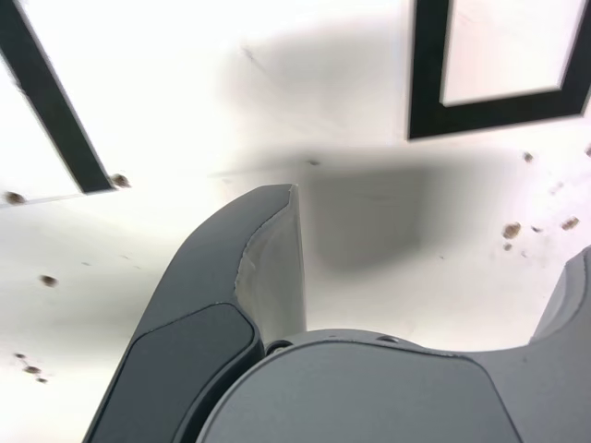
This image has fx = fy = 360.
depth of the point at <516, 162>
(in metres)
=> Close to 0.212 m.
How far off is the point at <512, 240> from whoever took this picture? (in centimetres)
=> Somewhere near 24.8 cm.
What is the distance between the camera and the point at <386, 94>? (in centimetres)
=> Estimated at 18.5 cm.
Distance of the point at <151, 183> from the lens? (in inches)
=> I'd estimate 8.2 in.
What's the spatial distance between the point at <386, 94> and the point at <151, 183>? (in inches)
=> Approximately 5.5 in.
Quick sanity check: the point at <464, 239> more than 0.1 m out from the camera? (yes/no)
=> Yes.
